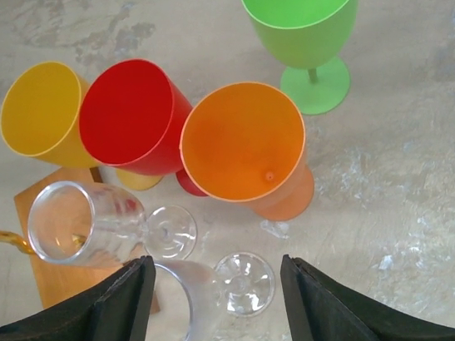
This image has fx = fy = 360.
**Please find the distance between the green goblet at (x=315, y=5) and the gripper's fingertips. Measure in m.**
0.230

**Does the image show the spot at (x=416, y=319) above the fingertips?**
no

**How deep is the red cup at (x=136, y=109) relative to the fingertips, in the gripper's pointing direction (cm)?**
16.9

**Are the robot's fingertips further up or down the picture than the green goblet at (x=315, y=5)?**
down

